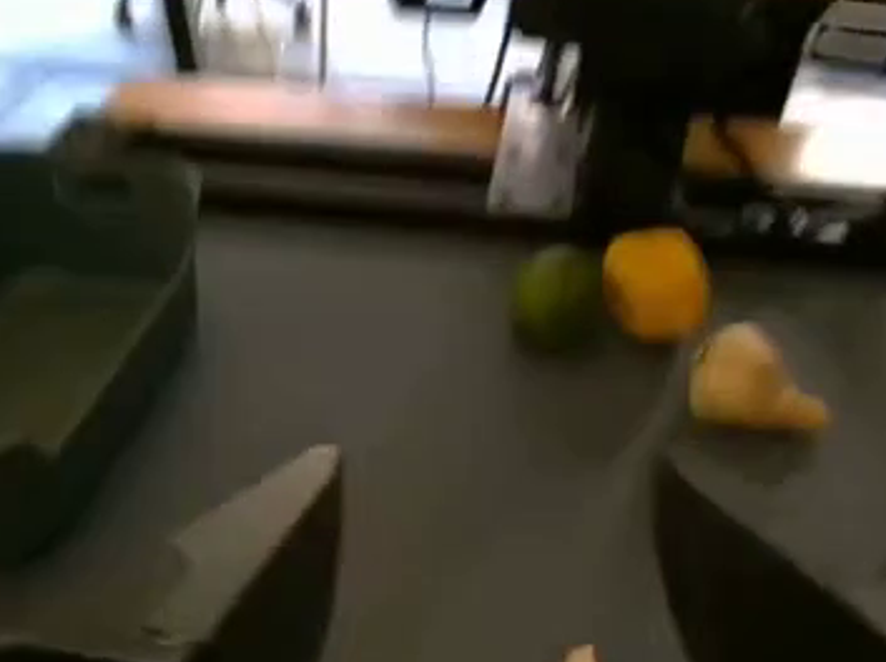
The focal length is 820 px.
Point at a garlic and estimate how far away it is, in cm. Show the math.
Position in the image: (741, 387)
Edges: (758, 428), (763, 335)
Size in the image = sqrt((763 - 758)**2 + (428 - 335)**2) = 93 px
Actual size ~ 4.2 cm
Depth = focal length * actual size / size in the image = 820 * 4.2 / 93 = 37.0 cm
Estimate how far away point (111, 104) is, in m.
0.583
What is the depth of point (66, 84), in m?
2.280
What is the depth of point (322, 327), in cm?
42.6
